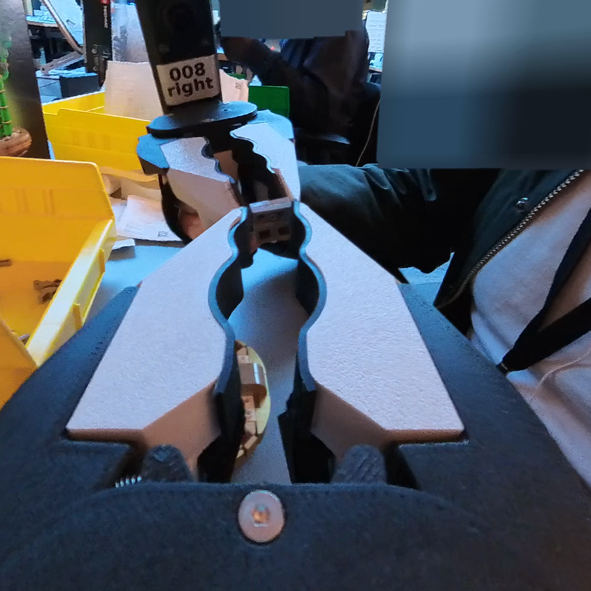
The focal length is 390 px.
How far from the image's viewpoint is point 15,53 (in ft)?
1.326

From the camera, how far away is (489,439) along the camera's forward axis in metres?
0.068

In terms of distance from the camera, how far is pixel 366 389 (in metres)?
0.074

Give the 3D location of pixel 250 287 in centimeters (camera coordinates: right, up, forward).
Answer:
(-4.8, 1.2, 39.3)

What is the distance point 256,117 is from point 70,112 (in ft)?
1.327

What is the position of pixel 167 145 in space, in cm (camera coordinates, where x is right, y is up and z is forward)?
(-7.5, 8.7, 20.9)

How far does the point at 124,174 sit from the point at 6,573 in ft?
1.801

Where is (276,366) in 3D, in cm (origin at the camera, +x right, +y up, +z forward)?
(-1.7, -5.2, 31.2)

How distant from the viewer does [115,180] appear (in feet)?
1.699

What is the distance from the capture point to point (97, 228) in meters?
0.342

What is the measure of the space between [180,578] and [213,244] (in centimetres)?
7.6

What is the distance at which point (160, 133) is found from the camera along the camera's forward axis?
0.733ft

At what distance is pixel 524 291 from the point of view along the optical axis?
1.022ft

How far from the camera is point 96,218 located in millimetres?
360

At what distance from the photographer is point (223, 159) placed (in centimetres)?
24.0

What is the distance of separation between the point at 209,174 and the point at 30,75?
44.6 cm
